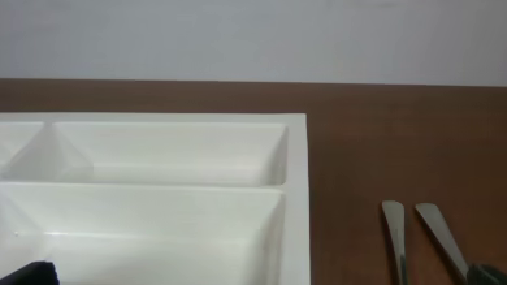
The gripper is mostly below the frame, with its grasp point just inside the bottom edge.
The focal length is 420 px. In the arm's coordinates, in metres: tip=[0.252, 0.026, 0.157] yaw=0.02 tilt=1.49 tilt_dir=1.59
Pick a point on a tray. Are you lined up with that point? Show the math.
Tray: at (154, 201)
Spot straight below the gripper: below the picture
Gap right in the picture ≈ -0.086 m
Gap up in the picture ≈ 0.199 m
Picture right, in the arm's axes = (cos(yaw), sin(yaw)) = (cos(0.02), sin(0.02)) = (1.000, 0.020)
Picture up, in the arm's axes = (-sin(yaw), cos(yaw)) = (-0.020, 1.000)
Move = gap right × picture right + gap up × picture up = -0.086 × (1.000, 0.020) + 0.199 × (-0.020, 1.000) = (-0.090, 0.197) m
New position = tip + move = (0.252, 0.026) + (-0.090, 0.197) = (0.162, 0.223) m
Distance to move = √((-0.090)² + 0.197²) = 0.217 m
Lined up (within 0.02 m)? 0.217 ≥ 0.02, so no
